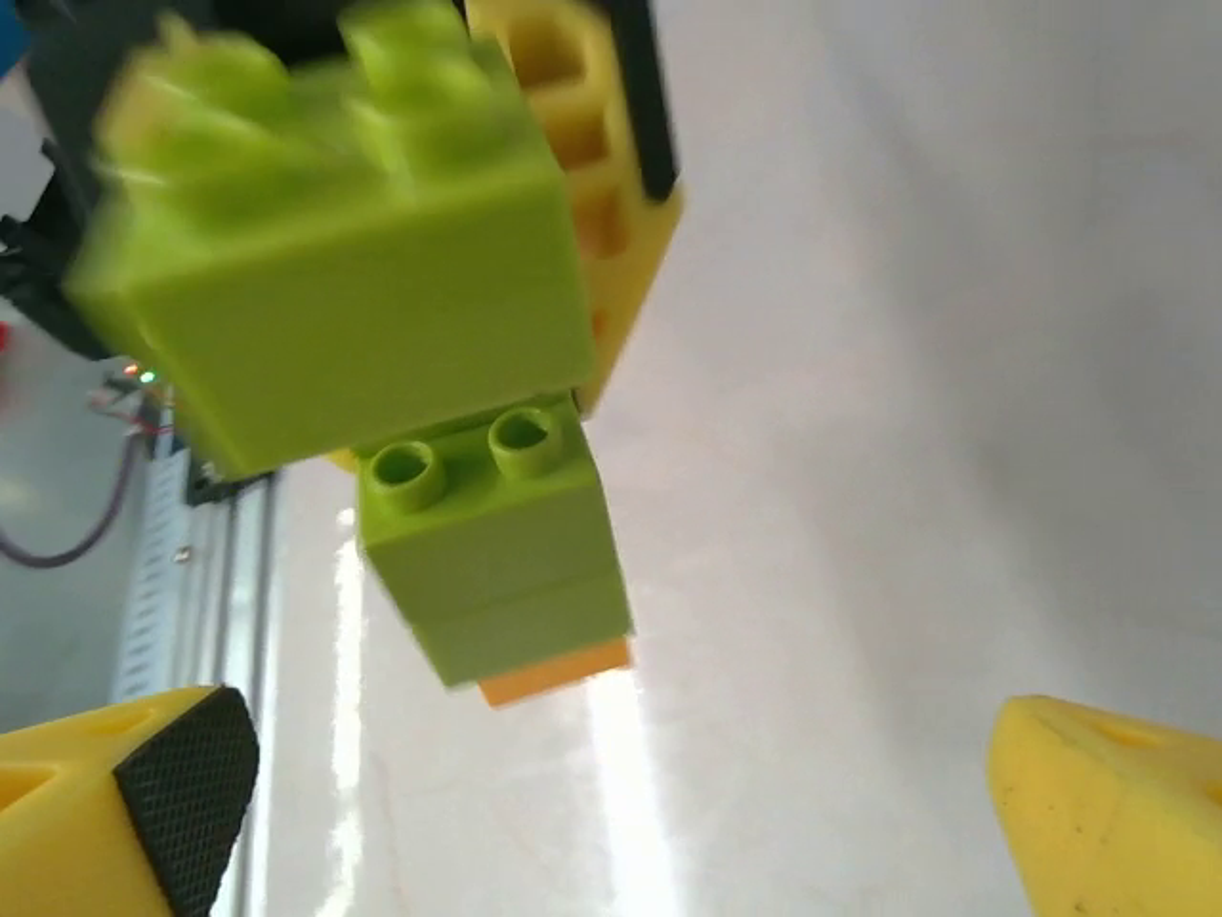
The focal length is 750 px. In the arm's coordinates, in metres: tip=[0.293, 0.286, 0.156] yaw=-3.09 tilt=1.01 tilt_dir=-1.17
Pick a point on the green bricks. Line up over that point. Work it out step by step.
Green bricks: at (487, 554)
Where the gripper would land: (868, 779)
Offset right in the image ≈ -0.014 m
Offset up in the image ≈ 0.022 m
Image right, in the arm's axes = (cos(yaw), sin(yaw)) = (cos(-3.09), sin(-3.09)) = (-0.999, -0.052)
Image up, in the arm's axes = (-sin(yaw), cos(yaw)) = (0.052, -0.999)
Move = offset right × image right + offset up × image up = -0.014 × (-0.999, -0.052) + 0.022 × (0.052, -0.999) = (0.015, -0.021) m
Target = tip + move = (0.293, 0.286) + (0.015, -0.021) = (0.308, 0.265) m
Distance to move = √(0.015² + (-0.021)²) = 0.026 m
Lined up before moving (within 0.02 m)? 0.026 ≥ 0.02, so no
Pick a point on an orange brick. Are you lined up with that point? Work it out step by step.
Orange brick: at (554, 671)
Where the gripper would land: (868, 779)
Offset right in the image ≈ -0.026 m
Offset up in the image ≈ 0.013 m
Image right, in the arm's axes = (cos(yaw), sin(yaw)) = (cos(-3.09), sin(-3.09)) = (-0.999, -0.052)
Image up, in the arm's axes = (-sin(yaw), cos(yaw)) = (0.052, -0.999)
Move = offset right × image right + offset up × image up = -0.026 × (-0.999, -0.052) + 0.013 × (0.052, -0.999) = (0.027, -0.012) m
Target = tip + move = (0.293, 0.286) + (0.027, -0.012) = (0.320, 0.274) m
Distance to move = √(0.027² + (-0.012)²) = 0.030 m
Lined up (within 0.02 m)? 0.030 ≥ 0.02, so no
